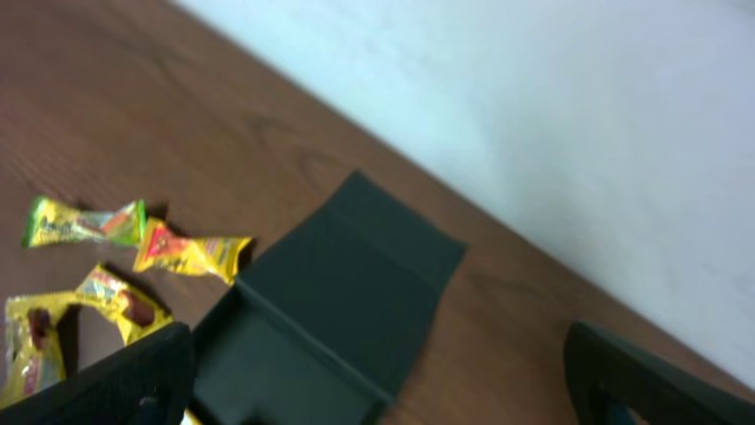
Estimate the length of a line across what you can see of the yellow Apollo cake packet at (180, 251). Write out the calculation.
Actual span ≈ 11.1 cm
Edge pixels: (140, 243), (236, 263)
Span in pixels = √((236 − 140)² + (263 − 243)²) = 98 px
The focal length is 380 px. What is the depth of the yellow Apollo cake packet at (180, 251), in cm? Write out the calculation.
Distance from the camera = focal length × actual span / span in pixels = 380 × 11.1 / 98 = 43.0 cm
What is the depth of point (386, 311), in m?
0.445
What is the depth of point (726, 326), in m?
0.496
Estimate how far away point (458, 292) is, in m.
0.519
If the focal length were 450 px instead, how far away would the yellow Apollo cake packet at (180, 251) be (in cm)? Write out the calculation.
Distance from the camera = focal length × actual span / span in pixels = 450 × 11.1 / 98 = 51.0 cm
